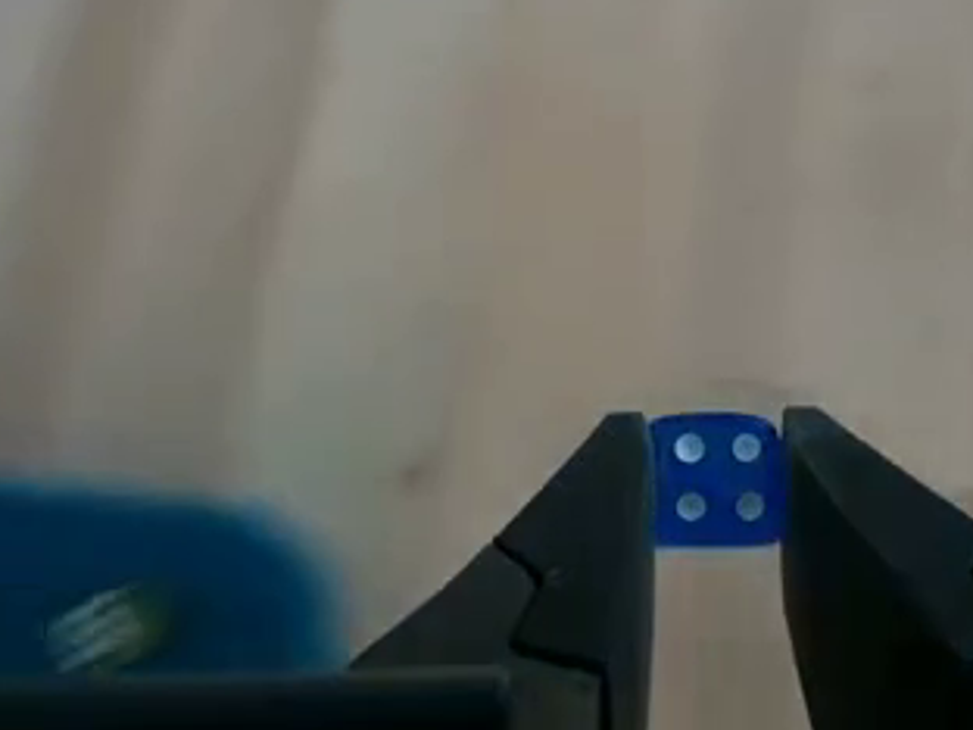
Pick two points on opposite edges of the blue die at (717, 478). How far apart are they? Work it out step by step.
Physical size ≈ 1.4 cm
Edges: (717, 413), (717, 550)
Size in pixels = 550 - 413 = 137 px
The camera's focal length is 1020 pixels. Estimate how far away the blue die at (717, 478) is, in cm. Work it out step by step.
Depth = focal length · physical size / size in pixels = 1020 · 1.4 / 137 = 10.4 cm
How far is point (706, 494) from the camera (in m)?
0.10
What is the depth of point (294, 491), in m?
0.23
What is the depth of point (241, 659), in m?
0.22
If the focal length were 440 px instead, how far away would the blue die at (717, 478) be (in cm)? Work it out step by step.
Depth = focal length · physical size / size in pixels = 440 · 1.4 / 137 = 4.5 cm
